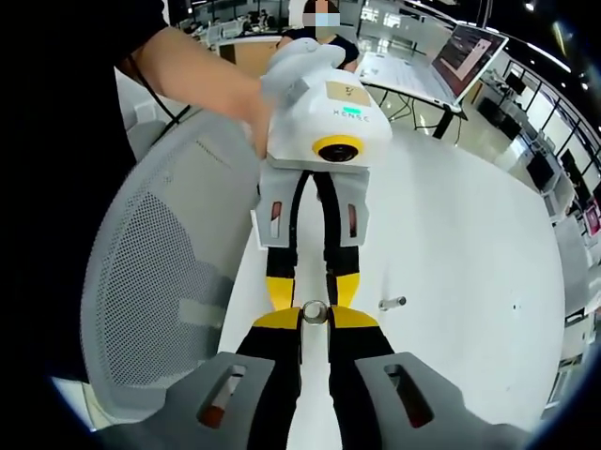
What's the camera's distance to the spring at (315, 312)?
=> 12.5 cm
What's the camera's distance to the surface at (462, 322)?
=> 23.2 cm
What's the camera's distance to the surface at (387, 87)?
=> 34.0 cm
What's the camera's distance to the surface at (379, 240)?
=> 30.3 cm
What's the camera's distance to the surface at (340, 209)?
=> 15.2 cm
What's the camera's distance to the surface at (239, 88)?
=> 16.4 cm
